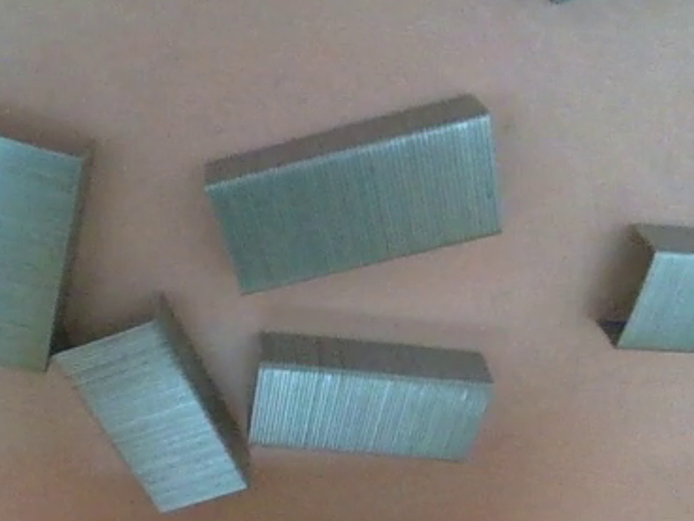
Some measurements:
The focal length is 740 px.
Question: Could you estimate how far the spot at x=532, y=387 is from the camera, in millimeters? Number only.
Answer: 94

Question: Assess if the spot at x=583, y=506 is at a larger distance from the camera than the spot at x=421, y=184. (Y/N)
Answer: Y

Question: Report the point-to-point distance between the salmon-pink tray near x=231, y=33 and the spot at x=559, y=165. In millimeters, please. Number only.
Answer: 36

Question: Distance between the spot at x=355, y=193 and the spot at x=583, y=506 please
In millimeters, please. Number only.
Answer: 61

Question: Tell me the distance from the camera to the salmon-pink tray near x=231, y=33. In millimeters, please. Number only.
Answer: 70

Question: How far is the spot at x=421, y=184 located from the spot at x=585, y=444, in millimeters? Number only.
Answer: 48

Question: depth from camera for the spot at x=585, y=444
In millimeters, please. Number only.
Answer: 99

